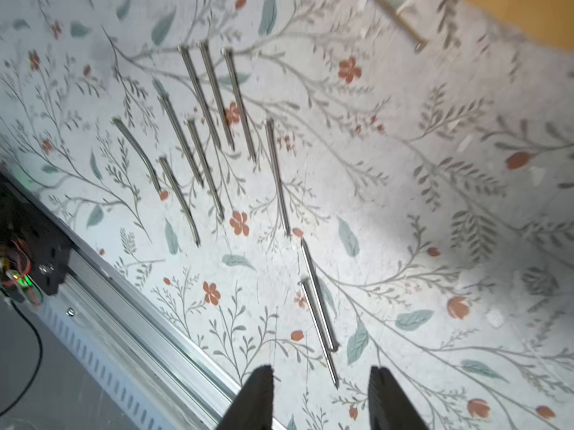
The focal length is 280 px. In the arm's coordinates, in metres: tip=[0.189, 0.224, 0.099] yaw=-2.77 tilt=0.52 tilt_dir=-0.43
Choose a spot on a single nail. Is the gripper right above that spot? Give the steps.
Single nail: at (394, 14)
Going straight down, the gripper lands at: (379, 293)
Error right in the picture ≈ 0.006 m
Error up in the picture ≈ 0.153 m
Picture right, in the arm's axes = (cos(yaw), sin(yaw)) = (cos(-2.77), sin(-2.77)) = (-0.932, -0.363)
Picture up, in the arm's axes = (-sin(yaw), cos(yaw)) = (0.363, -0.932)
Move = error right * picture right + error up * picture up = 0.006 * (-0.932, -0.363) + 0.153 * (0.363, -0.932) = (0.050, -0.145) m
Target = tip + move = (0.189, 0.224) + (0.050, -0.145) = (0.239, 0.079) m
Length of the move = sqrt(0.050^2 + (-0.145)^2) = 0.153 m
Lined up (within 0.02 m)? 0.153 >= 0.02, so no
